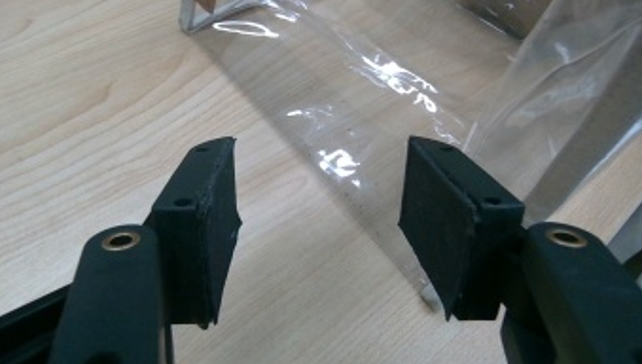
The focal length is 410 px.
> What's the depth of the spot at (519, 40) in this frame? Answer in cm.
31.7 cm from the camera.
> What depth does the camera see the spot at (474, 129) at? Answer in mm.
I'd estimate 255 mm.
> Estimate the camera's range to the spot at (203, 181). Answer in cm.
The camera is 9.0 cm from the spot at (203, 181).
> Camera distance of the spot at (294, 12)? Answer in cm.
It's about 31.4 cm away.
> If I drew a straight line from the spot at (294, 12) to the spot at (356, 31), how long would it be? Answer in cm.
Estimated: 5.1 cm.
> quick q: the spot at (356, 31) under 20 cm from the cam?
No.
